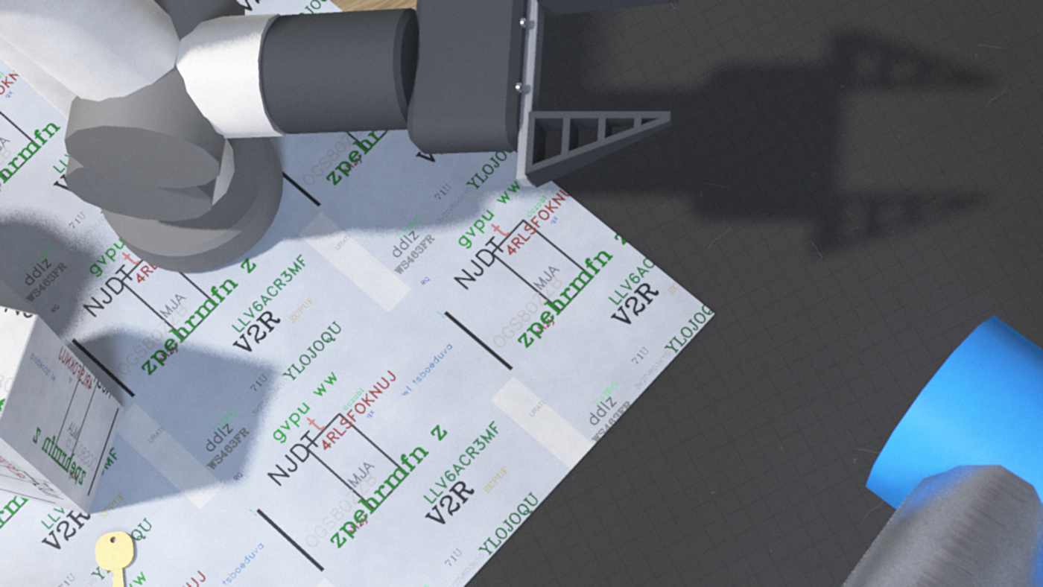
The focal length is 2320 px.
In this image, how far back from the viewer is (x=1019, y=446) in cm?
88.8

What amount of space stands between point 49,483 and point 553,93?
0.374 metres

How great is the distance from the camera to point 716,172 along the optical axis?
4.441ft

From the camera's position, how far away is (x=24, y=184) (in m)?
1.398

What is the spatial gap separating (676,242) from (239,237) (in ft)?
0.829

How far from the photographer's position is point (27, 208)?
4.569 ft

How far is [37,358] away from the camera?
3.938 ft

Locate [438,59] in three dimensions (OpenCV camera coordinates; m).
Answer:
(-0.041, -0.116, 1.152)

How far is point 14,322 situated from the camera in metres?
1.187

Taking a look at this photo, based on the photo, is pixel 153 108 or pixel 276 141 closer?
pixel 153 108

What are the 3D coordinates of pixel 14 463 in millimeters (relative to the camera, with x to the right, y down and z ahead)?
(-269, 90, 1234)

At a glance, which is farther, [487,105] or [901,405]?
[901,405]

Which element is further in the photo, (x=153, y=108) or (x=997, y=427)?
(x=153, y=108)

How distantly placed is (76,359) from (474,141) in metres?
0.267

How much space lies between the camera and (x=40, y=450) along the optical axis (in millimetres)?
1232

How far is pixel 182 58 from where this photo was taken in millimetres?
1175

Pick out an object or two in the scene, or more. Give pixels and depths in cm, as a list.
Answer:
- key (115,555): 130.9 cm

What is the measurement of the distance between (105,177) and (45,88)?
8.6 centimetres
